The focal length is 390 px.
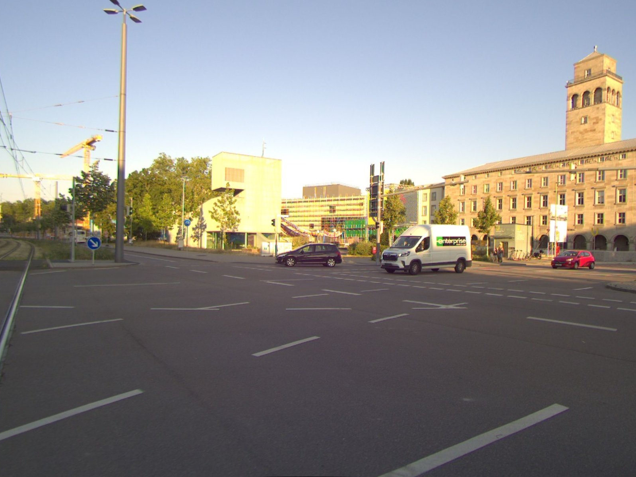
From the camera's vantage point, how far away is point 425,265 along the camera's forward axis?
21.5 m

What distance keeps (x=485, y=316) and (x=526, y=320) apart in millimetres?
767

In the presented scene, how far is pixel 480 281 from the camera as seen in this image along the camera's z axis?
17046mm

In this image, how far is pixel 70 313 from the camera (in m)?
7.41

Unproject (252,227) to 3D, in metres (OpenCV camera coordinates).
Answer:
(-9.81, -1.63, 57.95)

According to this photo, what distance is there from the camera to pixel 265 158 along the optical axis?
58.8 metres

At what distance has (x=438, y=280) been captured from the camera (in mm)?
17375

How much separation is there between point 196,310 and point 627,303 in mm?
11551

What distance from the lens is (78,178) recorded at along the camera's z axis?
25.4 metres

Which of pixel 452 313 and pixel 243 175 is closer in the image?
pixel 452 313

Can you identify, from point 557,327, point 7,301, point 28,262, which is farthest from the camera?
point 28,262

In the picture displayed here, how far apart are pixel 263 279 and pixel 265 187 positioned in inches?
1771

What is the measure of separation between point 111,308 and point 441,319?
22.2ft

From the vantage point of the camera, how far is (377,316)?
8129 mm

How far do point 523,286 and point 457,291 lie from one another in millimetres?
3783

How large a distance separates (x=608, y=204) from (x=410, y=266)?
77.6m

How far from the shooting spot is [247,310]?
840 cm

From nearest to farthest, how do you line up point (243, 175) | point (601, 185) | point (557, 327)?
point (557, 327)
point (243, 175)
point (601, 185)

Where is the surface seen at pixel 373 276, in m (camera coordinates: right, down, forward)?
(2.58, 1.72, 18.43)

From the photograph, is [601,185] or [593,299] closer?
[593,299]

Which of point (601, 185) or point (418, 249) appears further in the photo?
point (601, 185)

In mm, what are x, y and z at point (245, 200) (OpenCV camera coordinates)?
(-10714, -5423, 57319)

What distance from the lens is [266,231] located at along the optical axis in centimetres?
5885
